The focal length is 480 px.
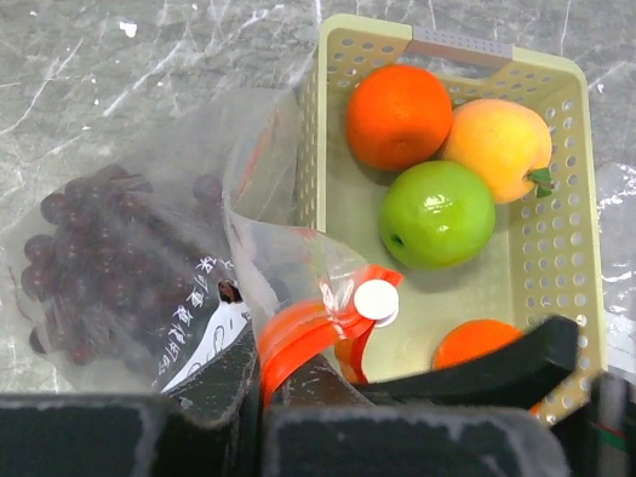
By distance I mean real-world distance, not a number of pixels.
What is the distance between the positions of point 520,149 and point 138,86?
27.7cm

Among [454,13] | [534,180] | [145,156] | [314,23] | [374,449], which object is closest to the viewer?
[374,449]

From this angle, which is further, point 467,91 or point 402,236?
point 467,91

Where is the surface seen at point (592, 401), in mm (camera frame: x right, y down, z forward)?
(84, 50, 145)

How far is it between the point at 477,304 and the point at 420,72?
0.19m

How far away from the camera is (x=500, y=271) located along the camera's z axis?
411 mm

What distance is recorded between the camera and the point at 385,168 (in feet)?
1.22

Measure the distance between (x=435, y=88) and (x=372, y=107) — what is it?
46 millimetres

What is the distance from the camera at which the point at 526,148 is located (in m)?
0.34

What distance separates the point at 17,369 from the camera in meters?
0.29

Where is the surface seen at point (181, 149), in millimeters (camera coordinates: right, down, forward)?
(-97, -63, 335)

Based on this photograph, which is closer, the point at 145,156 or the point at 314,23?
the point at 145,156

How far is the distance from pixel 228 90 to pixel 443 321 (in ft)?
0.82

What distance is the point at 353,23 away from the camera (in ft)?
1.02

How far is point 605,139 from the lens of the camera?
47.5cm

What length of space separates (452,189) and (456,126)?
6.3 centimetres

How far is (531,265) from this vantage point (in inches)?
15.67

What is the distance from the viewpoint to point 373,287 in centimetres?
17.3

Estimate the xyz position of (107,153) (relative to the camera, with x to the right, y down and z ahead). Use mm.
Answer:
(-148, -60, 328)

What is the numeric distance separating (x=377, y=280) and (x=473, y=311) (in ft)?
0.82

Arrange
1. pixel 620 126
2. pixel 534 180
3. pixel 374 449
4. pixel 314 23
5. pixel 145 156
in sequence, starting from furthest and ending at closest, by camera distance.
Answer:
pixel 620 126, pixel 314 23, pixel 534 180, pixel 145 156, pixel 374 449

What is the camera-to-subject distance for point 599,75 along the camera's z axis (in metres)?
0.48

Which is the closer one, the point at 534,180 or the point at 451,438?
the point at 451,438
